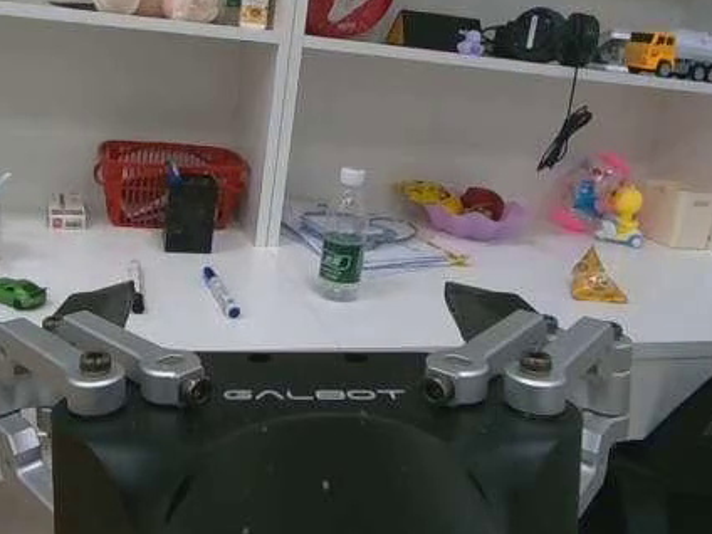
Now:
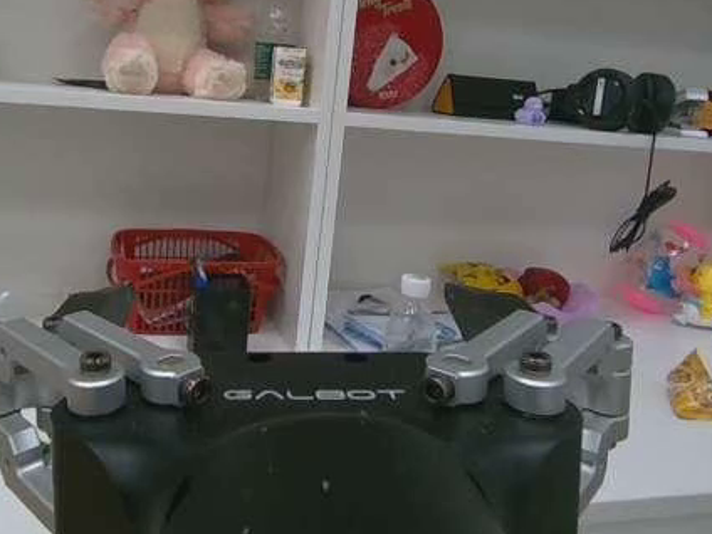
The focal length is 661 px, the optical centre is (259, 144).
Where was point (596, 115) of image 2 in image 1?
[529, 48]
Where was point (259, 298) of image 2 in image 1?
[226, 198]
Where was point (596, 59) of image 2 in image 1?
[535, 0]
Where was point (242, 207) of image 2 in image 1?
[215, 124]
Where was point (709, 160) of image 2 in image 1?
[638, 98]
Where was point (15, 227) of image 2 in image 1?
[13, 135]
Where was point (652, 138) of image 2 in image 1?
[575, 70]
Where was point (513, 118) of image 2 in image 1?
[456, 50]
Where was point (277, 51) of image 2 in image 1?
out of view
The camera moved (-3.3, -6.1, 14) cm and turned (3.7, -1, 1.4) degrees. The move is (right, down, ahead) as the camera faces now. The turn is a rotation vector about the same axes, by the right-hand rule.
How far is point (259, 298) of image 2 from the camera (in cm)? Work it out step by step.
Same point in image 1: (226, 198)
Lens distortion: small
Corrected for the turn = (226, 198) rotated by (-3.7, 1, -1.4) degrees = (239, 242)
Shift in y = 242 - 298 = -56 px
Pixels from centre = 242 - 144 = 98 px
Depth = (focal length × move down - pixels from centre × move ahead) / shift = (661 × (-6.1) - 98 × 14) / (-56) = (-4032.1 - 1372) / (-56) = -5404.1 / (-56) = 96.5 cm
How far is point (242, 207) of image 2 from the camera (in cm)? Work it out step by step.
Same point in image 1: (215, 124)
Lens distortion: small
Corrected for the turn = (215, 124) rotated by (-3.7, 1, -1.4) degrees = (227, 168)
Shift in y = 168 - 207 = -39 px
Pixels from centre = 168 - 144 = 24 px
Depth = (focal length × move down - pixels from centre × move ahead) / shift = (661 × (-6.1) - 24 × 14) / (-39) = (-4032.1 - 336) / (-39) = -4368.1 / (-39) = 112.0 cm
